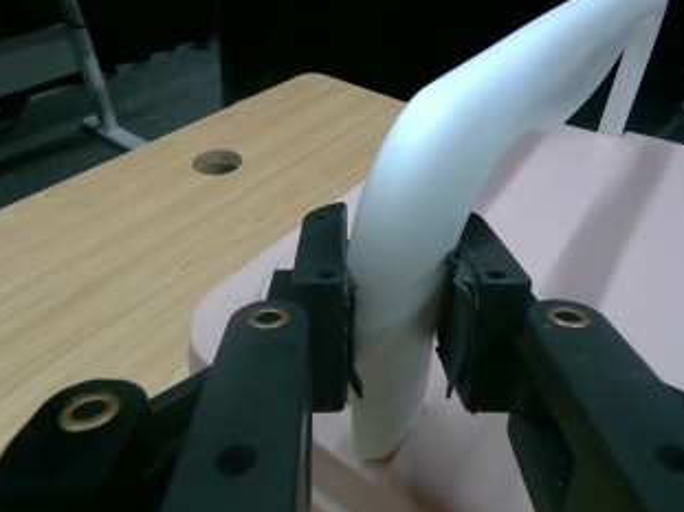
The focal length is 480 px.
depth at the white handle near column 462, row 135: 89 millimetres
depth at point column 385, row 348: 98 millimetres
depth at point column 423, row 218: 88 millimetres
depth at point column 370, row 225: 89 millimetres
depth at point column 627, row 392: 60 millimetres
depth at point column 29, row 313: 340 millimetres
